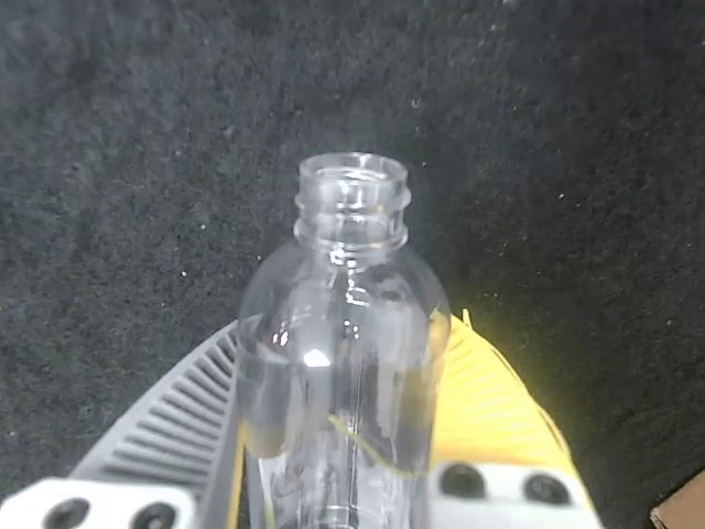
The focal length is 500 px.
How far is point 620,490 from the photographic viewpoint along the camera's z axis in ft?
0.511

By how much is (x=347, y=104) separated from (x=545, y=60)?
4.3 cm

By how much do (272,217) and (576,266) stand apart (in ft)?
0.252

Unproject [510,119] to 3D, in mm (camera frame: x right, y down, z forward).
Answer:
(38, -31, 112)

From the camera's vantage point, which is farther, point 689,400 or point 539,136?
point 689,400

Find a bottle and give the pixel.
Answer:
(350,211)

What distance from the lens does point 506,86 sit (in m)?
0.109

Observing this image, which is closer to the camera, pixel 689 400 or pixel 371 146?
pixel 371 146

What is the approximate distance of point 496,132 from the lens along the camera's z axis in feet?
0.370

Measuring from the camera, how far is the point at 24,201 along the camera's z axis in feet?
0.377

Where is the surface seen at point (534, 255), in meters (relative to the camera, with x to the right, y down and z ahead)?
(0.048, -0.001, 0.125)

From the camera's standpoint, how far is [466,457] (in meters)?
0.084

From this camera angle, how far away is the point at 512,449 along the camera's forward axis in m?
0.085

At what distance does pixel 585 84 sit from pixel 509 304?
0.179 ft

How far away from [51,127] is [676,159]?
14.1 cm

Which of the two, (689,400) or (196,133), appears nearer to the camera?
(196,133)

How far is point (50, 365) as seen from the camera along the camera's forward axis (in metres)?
0.131

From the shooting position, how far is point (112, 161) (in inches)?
4.43
